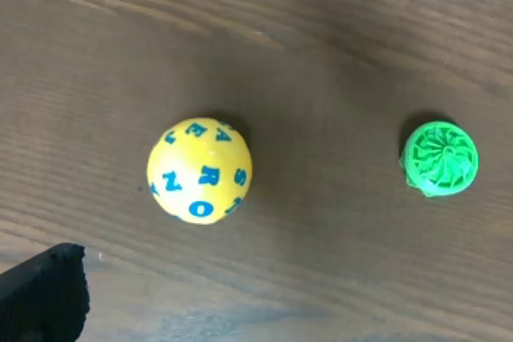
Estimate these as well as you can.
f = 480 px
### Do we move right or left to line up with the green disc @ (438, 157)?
right

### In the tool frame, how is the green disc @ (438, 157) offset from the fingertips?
right: 0.090 m, down: 0.106 m, forward: 0.206 m

